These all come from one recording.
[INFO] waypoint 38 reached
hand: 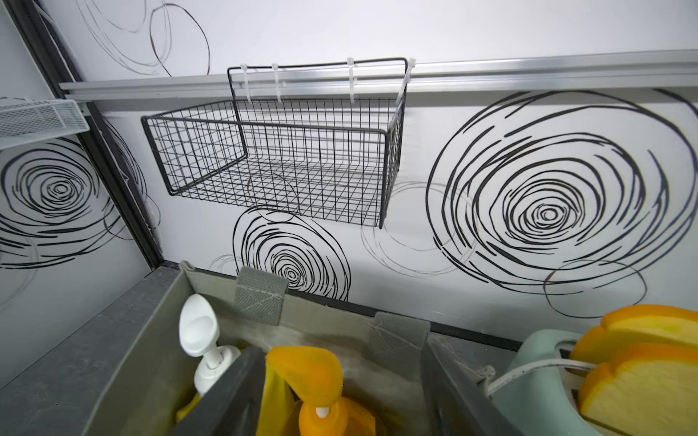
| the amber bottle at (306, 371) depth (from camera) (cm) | 15.2 |
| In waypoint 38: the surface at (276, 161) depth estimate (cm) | 44.7 |
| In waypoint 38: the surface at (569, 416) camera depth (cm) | 22.0 |
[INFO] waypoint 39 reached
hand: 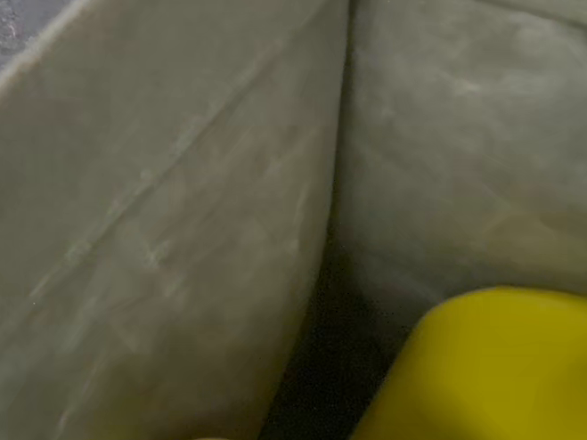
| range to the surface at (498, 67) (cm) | 11.2 |
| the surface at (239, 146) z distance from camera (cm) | 10.4 |
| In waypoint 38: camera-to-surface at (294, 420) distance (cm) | 19.5 |
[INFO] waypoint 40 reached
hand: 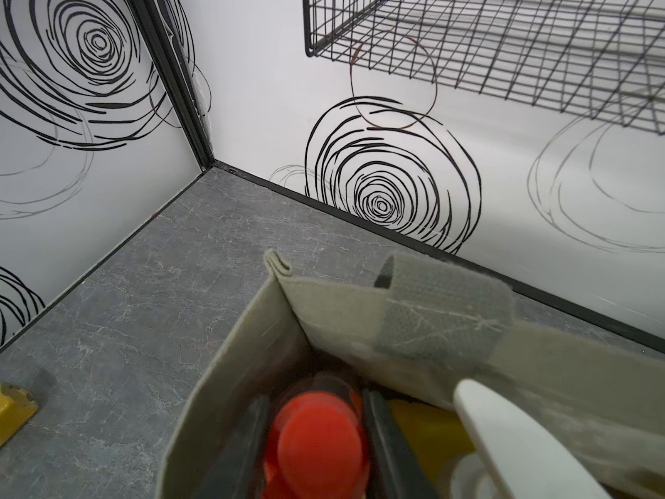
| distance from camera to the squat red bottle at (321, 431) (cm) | 7.6 |
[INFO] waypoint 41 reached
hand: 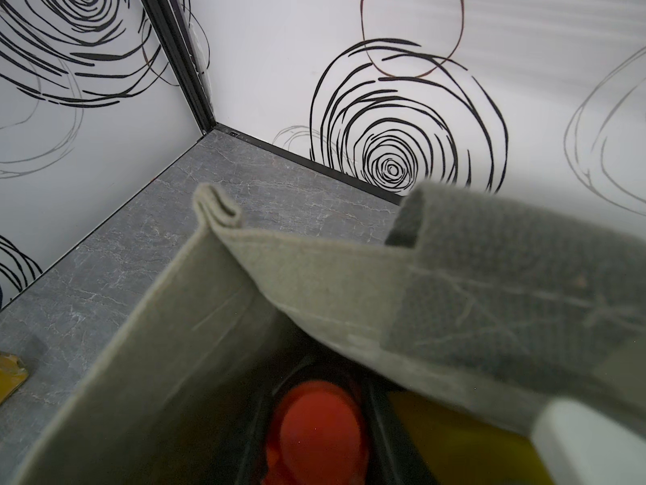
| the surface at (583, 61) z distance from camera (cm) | 25.9 |
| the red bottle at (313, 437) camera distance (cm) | 6.7 |
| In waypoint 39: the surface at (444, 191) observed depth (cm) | 14.4 |
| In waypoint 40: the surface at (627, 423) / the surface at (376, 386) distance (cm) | 8.6 |
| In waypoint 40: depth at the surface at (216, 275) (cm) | 44.9 |
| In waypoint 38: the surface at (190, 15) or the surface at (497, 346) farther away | surface at (497, 346) |
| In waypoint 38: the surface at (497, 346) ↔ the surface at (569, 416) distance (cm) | 25.5 |
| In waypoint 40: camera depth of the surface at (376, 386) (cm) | 14.2 |
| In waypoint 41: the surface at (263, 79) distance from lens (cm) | 47.9 |
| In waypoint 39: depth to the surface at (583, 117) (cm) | 11.1 |
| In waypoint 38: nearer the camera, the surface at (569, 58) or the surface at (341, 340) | surface at (341, 340) |
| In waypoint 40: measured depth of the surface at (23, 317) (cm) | 44.2 |
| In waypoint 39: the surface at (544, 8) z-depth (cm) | 9.9 |
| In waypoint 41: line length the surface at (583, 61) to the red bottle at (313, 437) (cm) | 37.1 |
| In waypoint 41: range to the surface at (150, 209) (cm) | 46.0 |
